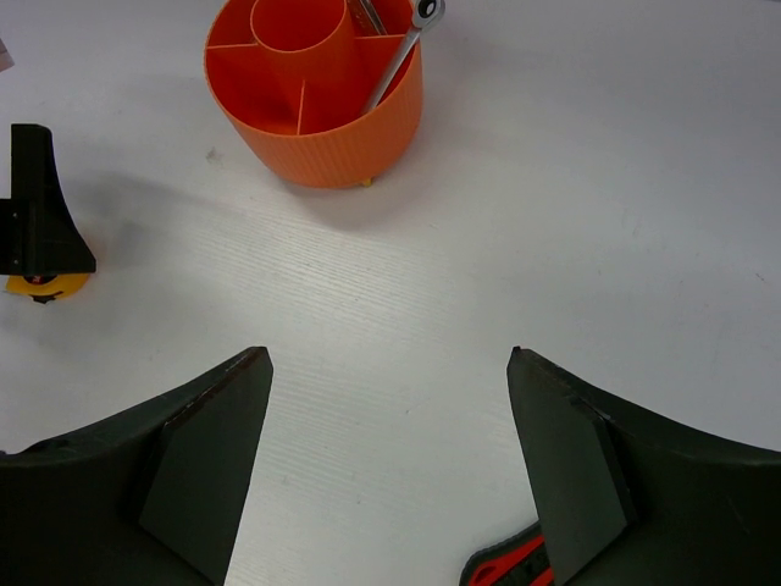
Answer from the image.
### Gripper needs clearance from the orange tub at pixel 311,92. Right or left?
Right.

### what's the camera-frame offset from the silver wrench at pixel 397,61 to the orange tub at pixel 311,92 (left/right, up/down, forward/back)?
5.7 centimetres left, 1.8 centimetres down and 0.5 centimetres forward.

